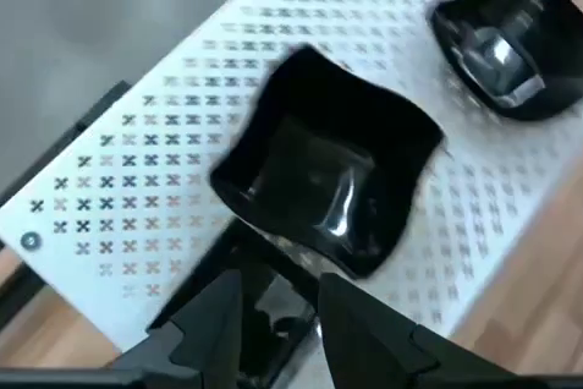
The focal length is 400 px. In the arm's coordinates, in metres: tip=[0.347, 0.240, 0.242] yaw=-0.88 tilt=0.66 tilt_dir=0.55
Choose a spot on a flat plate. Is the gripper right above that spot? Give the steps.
Flat plate: pixel (268, 349)
Spot straight below the gripper: (252, 317)
Error right in the image ≈ 0.008 m
Error up in the image ≈ -0.016 m
Image right, in the arm's axes = (cos(yaw), sin(yaw)) = (cos(-0.88), sin(-0.88)) = (0.637, -0.771)
Image up, in the arm's axes = (-sin(yaw), cos(yaw)) = (0.771, 0.637)
Move = error right × image right + error up × image up = 0.008 × (0.637, -0.771) + (-0.016) × (0.771, 0.637) = (-0.007, -0.016) m
Goal = tip + move = (0.347, 0.240) + (-0.007, -0.016) = (0.340, 0.224) m
Length of the move = √((-0.007)² + (-0.016)²) = 0.017 m
Lined up (within 0.02 m)? 0.017 < 0.02, so yes
